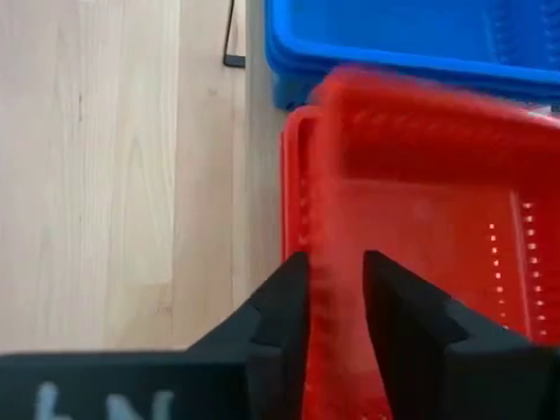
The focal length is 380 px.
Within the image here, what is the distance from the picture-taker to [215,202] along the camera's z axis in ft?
1.042

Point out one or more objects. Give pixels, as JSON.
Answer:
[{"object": "top red basket", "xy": [468, 244]}]

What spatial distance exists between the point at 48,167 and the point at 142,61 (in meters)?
0.111

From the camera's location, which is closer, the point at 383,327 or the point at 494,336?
the point at 494,336

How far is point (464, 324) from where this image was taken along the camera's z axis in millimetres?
65

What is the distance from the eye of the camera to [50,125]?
0.298m

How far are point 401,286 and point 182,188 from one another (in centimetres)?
25.6

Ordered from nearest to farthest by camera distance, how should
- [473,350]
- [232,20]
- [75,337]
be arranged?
[473,350], [75,337], [232,20]

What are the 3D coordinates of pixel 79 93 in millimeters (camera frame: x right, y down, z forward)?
(-155, -90, 302)

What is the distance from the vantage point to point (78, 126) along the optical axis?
11.84 inches

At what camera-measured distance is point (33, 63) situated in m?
0.299

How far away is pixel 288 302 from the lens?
7.5 centimetres

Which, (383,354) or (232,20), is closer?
(383,354)

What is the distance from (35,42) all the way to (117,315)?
0.717 ft

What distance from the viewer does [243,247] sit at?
1.043ft

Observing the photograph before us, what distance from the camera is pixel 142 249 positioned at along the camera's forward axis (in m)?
0.302

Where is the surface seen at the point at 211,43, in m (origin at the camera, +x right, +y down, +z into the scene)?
(-0.059, -0.144, 0.332)

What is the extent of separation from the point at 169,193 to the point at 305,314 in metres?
0.248
